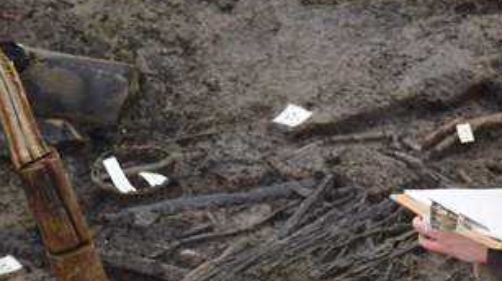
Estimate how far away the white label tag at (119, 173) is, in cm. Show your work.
Opposite edges: (106, 158), (129, 194)
Actual span: about 24.6 cm
Span in the image = sqrt((129 - 106)^2 + (194 - 158)^2) = 43 px
Focal length: about 870 px
Depth = focal length * actual span / span in the image = 870 * 24.6 / 43 = 497.7 cm
